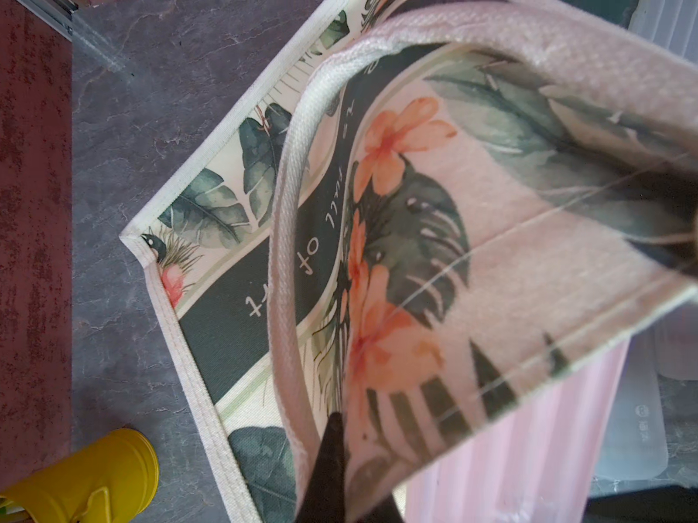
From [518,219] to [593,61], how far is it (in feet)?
0.131

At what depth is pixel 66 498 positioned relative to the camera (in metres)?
0.256

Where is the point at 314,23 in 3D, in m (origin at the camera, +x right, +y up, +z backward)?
(-0.041, 0.266, -0.348)

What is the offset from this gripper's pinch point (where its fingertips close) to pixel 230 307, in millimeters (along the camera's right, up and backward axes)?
(-132, 1, -233)

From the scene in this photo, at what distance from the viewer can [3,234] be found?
0.358 metres

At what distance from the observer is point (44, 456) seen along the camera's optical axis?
38.1 cm

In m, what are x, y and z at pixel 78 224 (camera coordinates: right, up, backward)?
(-0.356, 0.045, -0.382)

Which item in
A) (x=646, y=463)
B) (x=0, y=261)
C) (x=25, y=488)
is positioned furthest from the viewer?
(x=0, y=261)

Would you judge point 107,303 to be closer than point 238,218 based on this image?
No

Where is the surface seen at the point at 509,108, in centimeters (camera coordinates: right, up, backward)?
(4.3, 3.9, -7.9)

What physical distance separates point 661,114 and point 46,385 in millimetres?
601

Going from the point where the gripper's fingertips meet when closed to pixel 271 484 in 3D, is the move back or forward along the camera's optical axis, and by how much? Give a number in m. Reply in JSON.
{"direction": "forward", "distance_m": 0.216}

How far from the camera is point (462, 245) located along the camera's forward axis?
0.071 metres

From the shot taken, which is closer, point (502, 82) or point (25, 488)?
point (502, 82)

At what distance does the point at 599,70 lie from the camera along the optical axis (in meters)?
0.068

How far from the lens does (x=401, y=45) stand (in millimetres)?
106

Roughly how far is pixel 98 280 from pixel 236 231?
0.201m

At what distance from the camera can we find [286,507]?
1.007ft

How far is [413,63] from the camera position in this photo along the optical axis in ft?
0.334

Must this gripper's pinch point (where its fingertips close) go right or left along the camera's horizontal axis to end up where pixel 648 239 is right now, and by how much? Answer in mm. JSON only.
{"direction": "right", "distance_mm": 58}

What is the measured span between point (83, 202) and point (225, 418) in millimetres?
322

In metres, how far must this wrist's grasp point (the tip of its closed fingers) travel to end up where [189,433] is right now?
0.335

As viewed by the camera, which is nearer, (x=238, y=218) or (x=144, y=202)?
(x=238, y=218)

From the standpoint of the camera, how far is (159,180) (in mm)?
369

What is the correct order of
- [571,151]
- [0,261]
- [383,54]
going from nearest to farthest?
[571,151], [383,54], [0,261]

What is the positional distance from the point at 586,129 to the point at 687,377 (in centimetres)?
35.2

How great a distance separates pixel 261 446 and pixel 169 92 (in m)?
0.421
